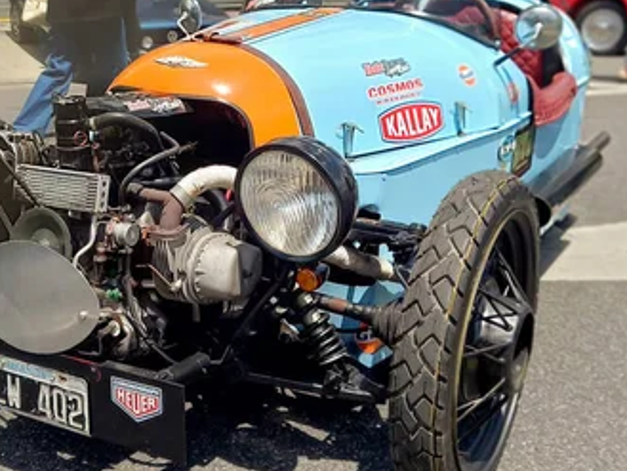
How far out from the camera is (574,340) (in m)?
4.48

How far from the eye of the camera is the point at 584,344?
444 centimetres

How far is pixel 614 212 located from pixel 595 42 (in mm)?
8766

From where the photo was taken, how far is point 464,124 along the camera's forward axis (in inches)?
163

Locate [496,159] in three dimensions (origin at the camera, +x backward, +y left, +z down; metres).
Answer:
(-4.43, -0.76, -0.31)

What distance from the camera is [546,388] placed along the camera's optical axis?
13.0 feet

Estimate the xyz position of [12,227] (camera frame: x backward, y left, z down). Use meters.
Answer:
(-3.08, 0.91, -0.02)

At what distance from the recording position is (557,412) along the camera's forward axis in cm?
376

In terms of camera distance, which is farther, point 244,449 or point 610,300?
point 610,300

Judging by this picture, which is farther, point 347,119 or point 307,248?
point 347,119

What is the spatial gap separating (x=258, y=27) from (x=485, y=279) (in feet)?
4.75

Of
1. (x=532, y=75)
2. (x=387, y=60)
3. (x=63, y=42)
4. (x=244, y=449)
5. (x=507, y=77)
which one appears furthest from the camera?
(x=63, y=42)

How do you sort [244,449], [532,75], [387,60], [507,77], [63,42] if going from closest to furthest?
[244,449] → [387,60] → [507,77] → [532,75] → [63,42]

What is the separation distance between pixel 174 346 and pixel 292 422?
599 millimetres

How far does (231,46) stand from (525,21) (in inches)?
69.4

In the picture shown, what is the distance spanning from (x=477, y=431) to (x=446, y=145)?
3.93ft

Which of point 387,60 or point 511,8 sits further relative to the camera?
point 511,8

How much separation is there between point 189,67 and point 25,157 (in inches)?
25.7

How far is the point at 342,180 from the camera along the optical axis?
2627 mm

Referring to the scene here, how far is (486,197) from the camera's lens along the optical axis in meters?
2.99

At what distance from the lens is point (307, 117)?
3430 millimetres

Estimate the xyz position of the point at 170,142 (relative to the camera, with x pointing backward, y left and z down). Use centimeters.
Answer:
(-326, 45, -29)

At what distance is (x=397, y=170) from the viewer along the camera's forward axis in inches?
143
